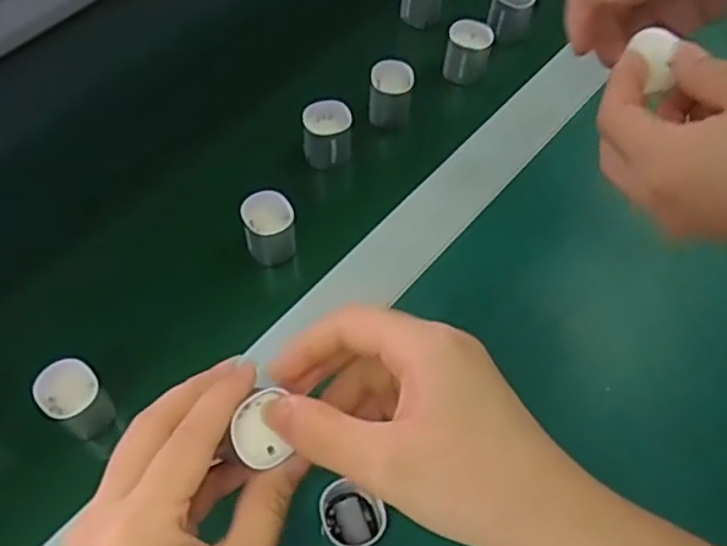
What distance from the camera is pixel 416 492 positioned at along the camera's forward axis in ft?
0.732

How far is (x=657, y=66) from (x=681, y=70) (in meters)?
0.013

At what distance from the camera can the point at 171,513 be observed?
0.221 m

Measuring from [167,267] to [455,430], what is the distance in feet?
1.017

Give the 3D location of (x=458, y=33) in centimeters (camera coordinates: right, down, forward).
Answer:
(6.7, -16.8, 48.4)

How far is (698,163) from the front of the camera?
0.249 m

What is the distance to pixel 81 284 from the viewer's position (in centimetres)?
46.9

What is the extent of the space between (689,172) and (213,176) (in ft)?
1.152

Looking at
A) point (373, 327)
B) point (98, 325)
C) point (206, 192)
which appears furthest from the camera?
point (206, 192)

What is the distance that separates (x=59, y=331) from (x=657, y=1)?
39.7 centimetres

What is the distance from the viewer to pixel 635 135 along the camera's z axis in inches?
10.43

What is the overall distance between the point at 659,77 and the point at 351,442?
0.208 metres

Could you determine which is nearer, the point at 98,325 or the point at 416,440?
the point at 416,440

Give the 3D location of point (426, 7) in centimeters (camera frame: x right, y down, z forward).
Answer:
(4.7, -20.0, 51.9)

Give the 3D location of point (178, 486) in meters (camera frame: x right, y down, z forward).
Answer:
(-0.061, 0.070, 0.226)

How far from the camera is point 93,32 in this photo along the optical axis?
1.986 ft

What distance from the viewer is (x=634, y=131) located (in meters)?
0.266

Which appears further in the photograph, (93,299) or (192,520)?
(93,299)

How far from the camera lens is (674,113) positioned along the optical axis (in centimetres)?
30.7

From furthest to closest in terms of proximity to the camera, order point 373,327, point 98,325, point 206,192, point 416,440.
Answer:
point 206,192
point 98,325
point 373,327
point 416,440

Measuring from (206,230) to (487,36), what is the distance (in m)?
0.243

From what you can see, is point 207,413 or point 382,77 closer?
point 207,413

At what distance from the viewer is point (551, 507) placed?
22.5 cm
